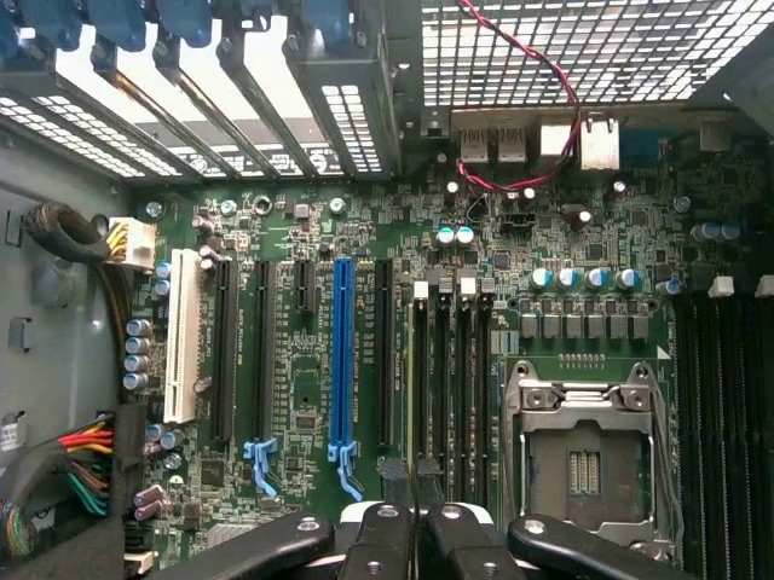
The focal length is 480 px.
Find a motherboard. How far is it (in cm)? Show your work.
Position in the image: (358, 331)
Edge pixels: (129, 356), (674, 347)
Span in the image = sqrt((674 - 129)^2 + (356 - 347)^2) = 545 px
Real span: about 27.2 cm
Depth = focal length * real span / span in the image = 480 * 27.2 / 545 = 24.0 cm
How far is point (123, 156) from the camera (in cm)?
21.9
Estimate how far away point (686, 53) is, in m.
0.168
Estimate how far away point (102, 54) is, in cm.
14.5
